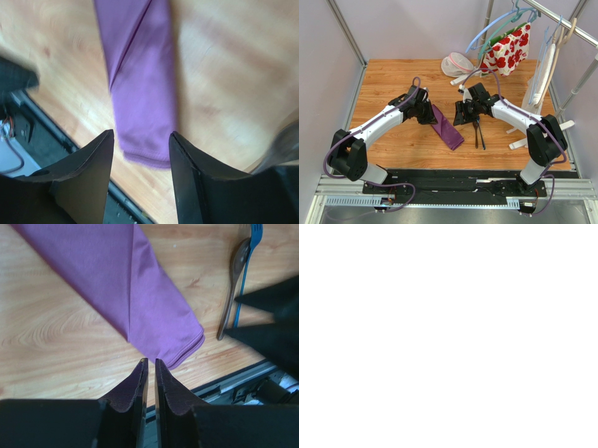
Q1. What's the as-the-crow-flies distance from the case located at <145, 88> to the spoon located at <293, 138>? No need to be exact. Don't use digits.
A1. fourteen centimetres

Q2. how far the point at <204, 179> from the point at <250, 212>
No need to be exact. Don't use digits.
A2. two centimetres

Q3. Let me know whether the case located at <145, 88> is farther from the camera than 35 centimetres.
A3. no

